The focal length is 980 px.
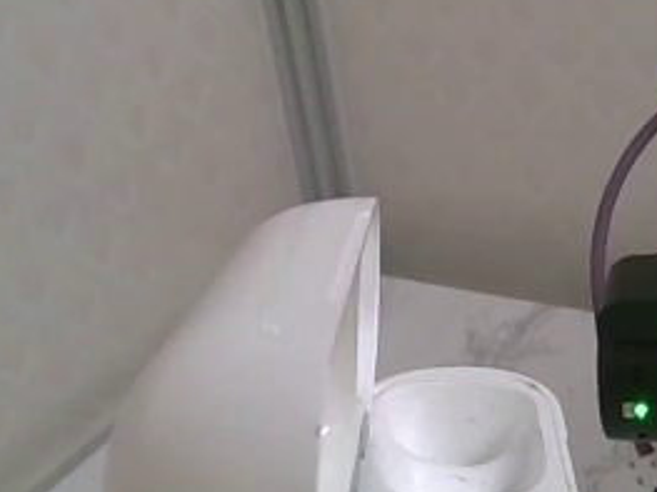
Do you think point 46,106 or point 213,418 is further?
point 46,106

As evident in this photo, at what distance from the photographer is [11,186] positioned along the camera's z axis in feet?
2.19

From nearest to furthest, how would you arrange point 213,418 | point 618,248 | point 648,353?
point 213,418 < point 648,353 < point 618,248

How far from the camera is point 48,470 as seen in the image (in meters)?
0.72

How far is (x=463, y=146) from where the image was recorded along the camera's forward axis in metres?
0.85

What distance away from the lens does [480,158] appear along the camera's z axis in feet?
2.77

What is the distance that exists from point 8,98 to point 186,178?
0.588ft

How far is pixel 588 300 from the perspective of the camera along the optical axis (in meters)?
0.84

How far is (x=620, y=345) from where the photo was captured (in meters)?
0.35

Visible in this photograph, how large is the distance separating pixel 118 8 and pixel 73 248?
17.4 cm

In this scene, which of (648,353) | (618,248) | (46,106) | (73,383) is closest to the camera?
(648,353)

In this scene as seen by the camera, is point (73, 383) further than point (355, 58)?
No

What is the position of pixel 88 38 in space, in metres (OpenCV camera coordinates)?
(-0.164, -0.143, 0.702)

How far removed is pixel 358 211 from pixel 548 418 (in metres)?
0.03

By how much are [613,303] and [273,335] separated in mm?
300

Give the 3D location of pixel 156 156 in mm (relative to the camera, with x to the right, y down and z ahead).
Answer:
(-130, -69, 771)

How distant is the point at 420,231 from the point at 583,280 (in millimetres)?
163

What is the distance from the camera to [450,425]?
0.314 feet

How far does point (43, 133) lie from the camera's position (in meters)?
0.68

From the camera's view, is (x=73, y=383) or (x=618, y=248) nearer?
(x=73, y=383)

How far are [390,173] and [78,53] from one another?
0.32m

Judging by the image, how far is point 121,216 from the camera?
2.463 ft

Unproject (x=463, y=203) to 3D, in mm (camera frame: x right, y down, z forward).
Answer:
(123, -38, 874)
